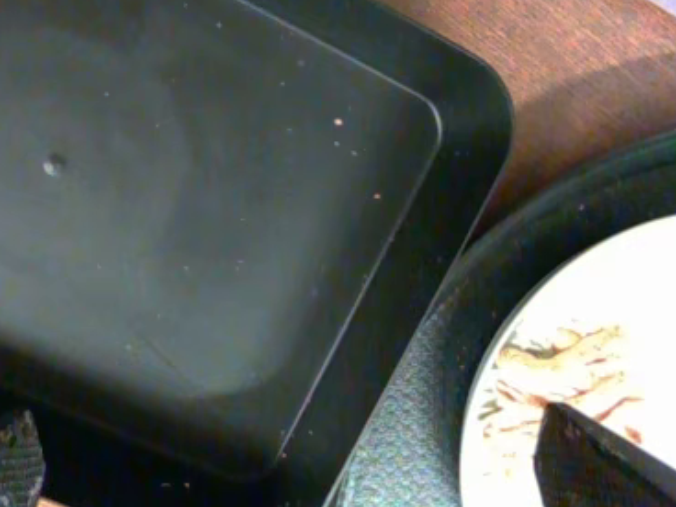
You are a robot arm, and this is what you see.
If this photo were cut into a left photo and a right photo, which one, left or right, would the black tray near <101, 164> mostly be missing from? Right
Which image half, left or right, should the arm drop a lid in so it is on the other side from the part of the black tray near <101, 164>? Right
